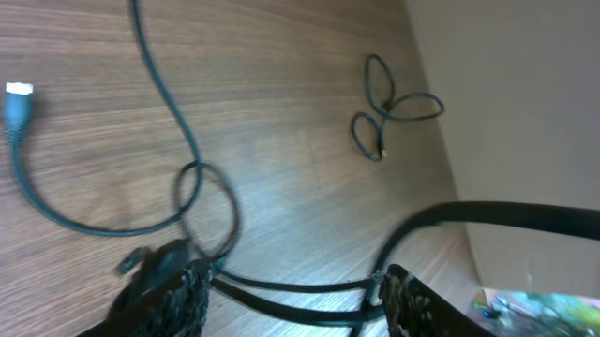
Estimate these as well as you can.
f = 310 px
Sideways move to line up with the plug seen at 19,94, please. In millimeters, please. Answer in JSON. Count right as positive.
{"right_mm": -214}

Does the TCP fall short of the plug seen at 19,94 after 70 millimetres along its heading? Answer in JSON.
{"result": true}

